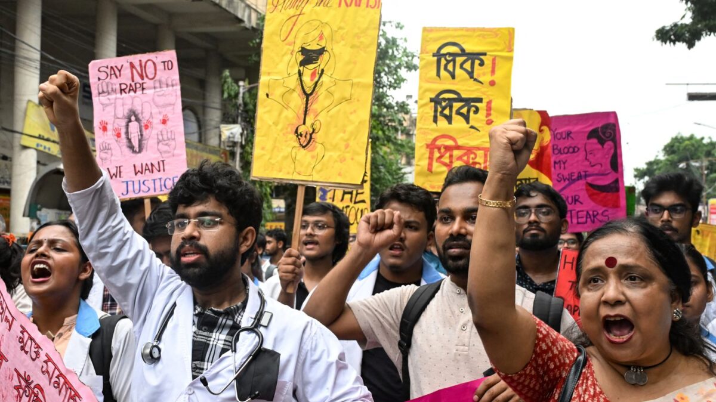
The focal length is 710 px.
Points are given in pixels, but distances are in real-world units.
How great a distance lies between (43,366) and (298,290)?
253 cm

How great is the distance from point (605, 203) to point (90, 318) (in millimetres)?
4312

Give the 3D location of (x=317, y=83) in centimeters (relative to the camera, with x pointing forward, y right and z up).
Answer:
(434, -25, 71)

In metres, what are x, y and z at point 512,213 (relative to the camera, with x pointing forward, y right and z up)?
(1.89, 0.41, -0.03)

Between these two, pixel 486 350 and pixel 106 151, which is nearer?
pixel 486 350

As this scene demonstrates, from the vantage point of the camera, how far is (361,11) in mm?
4316

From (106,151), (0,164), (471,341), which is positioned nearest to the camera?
(471,341)

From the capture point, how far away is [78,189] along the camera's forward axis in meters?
2.41

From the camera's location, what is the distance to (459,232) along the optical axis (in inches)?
110

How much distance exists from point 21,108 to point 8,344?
13.5m

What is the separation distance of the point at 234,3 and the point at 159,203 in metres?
14.8

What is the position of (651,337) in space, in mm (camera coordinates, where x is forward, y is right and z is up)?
(1868, 772, -360)

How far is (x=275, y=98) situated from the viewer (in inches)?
172

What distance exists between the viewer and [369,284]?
3982mm

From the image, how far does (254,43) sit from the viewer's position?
19.6 m

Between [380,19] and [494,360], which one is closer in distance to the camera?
[494,360]

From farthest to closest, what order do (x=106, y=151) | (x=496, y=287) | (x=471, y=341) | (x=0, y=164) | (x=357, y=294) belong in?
(x=0, y=164), (x=106, y=151), (x=357, y=294), (x=471, y=341), (x=496, y=287)

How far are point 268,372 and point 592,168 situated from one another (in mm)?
4391

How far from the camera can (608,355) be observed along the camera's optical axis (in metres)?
1.92

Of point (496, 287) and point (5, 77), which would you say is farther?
point (5, 77)

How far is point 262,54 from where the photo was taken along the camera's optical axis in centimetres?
441

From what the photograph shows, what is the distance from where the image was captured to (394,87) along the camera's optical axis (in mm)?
18141

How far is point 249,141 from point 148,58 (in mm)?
14350
